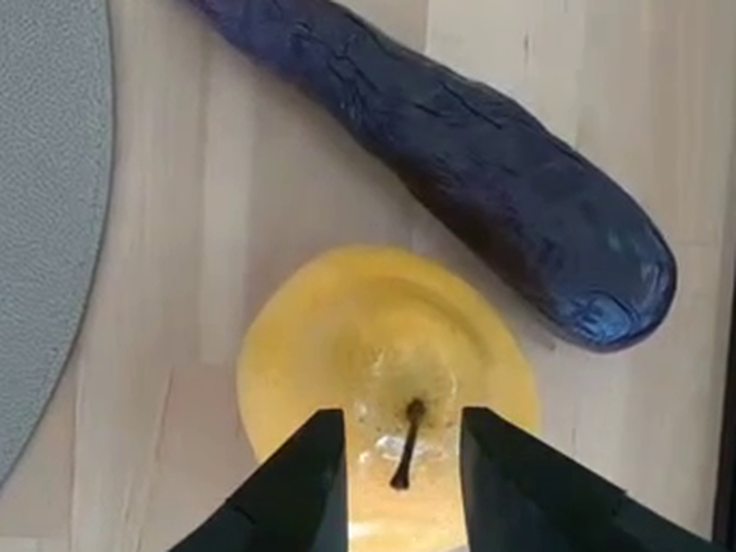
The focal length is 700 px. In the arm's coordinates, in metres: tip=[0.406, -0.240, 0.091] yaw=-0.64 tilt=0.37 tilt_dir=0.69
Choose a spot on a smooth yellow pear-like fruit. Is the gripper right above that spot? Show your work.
Smooth yellow pear-like fruit: at (384, 366)
Spot straight below the gripper: (377, 432)
Offset right in the image ~ 0.001 m
Offset up in the image ~ 0.012 m
Image right, in the arm's axes = (cos(yaw), sin(yaw)) = (cos(-0.64), sin(-0.64)) = (0.802, -0.597)
Image up, in the arm's axes = (-sin(yaw), cos(yaw)) = (0.597, 0.802)
Move = offset right * image right + offset up * image up = 0.001 * (0.802, -0.597) + 0.012 * (0.597, 0.802) = (0.008, 0.009) m
New position = tip + move = (0.406, -0.240) + (0.008, 0.009) = (0.414, -0.231) m
Length of the move = sqrt(0.008**2 + 0.009**2) = 0.012 m
Lined up (within 0.02 m)? 0.012 < 0.02, so yes
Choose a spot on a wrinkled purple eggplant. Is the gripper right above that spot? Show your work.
Wrinkled purple eggplant: at (427, 141)
Spot straight below the gripper: (377, 432)
Offset right in the image ~ 0.021 m
Offset up in the image ~ 0.066 m
Image right, in the arm's axes = (cos(yaw), sin(yaw)) = (cos(-0.64), sin(-0.64)) = (0.802, -0.597)
Image up, in the arm's axes = (-sin(yaw), cos(yaw)) = (0.597, 0.802)
Move = offset right * image right + offset up * image up = 0.021 * (0.802, -0.597) + 0.066 * (0.597, 0.802) = (0.056, 0.040) m
New position = tip + move = (0.406, -0.240) + (0.056, 0.040) = (0.462, -0.200) m
Length of the move = sqrt(0.056**2 + 0.040**2) = 0.069 m
Lined up (within 0.02 m)? 0.069 >= 0.02, so no
